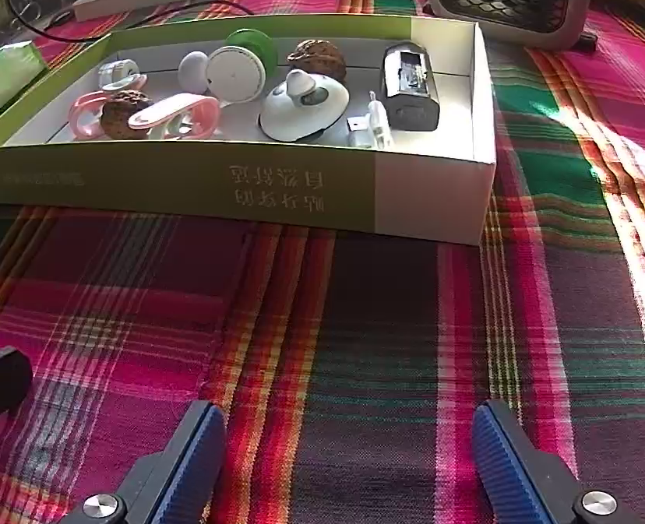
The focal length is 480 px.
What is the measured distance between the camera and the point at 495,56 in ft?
0.93

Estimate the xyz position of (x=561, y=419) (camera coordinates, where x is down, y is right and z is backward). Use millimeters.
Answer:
(43, 66, -117)

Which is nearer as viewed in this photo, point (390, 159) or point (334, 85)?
point (390, 159)

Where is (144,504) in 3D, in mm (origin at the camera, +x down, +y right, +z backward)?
(42, -32, -73)

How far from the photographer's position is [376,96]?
0.793ft

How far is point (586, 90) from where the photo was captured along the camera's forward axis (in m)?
0.25

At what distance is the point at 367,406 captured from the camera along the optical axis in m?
0.13

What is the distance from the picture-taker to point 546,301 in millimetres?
146

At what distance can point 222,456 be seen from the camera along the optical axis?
0.374 ft

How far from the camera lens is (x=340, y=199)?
0.16m

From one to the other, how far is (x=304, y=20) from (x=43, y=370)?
22.6 centimetres

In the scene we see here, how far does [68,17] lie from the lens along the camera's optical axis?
505 mm

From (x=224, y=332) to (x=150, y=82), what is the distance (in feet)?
0.70

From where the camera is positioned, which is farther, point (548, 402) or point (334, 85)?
point (334, 85)

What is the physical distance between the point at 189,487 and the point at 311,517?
0.116 ft

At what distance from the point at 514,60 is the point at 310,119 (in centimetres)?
16.8

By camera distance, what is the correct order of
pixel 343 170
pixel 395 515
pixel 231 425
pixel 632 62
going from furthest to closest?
pixel 632 62
pixel 343 170
pixel 231 425
pixel 395 515

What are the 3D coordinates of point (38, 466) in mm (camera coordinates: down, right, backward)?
(60, -87, -117)

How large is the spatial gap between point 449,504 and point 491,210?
0.372ft

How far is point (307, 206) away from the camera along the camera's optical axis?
0.547 feet

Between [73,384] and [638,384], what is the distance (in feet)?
0.58

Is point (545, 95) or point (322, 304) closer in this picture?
point (322, 304)

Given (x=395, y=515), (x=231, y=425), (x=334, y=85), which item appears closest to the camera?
(x=395, y=515)
